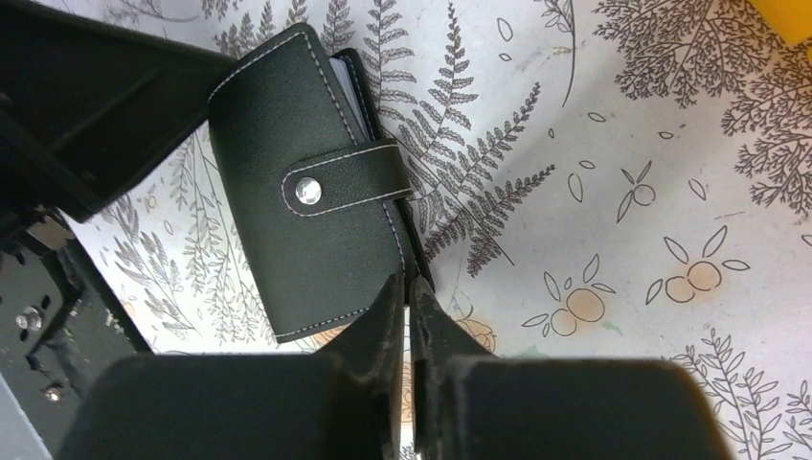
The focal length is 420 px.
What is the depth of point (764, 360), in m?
0.128
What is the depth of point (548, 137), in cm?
14.3
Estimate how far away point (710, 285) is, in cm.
13.1
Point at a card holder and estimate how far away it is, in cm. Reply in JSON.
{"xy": [314, 179], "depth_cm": 14.8}
